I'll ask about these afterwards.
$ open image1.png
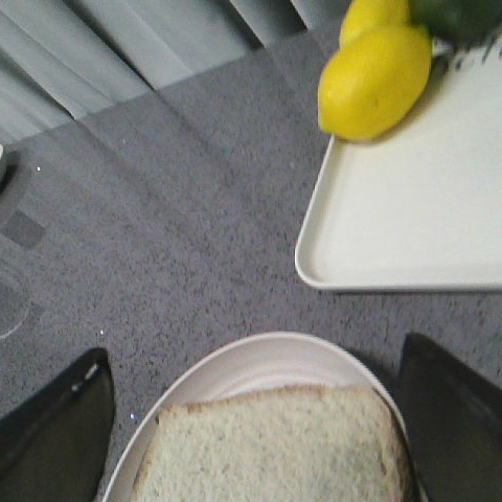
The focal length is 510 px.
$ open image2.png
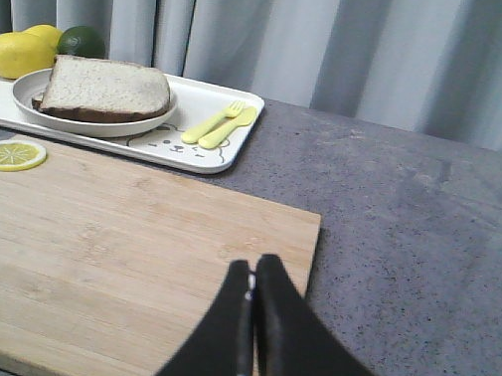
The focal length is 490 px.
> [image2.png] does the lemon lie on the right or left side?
left
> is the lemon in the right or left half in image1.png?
right
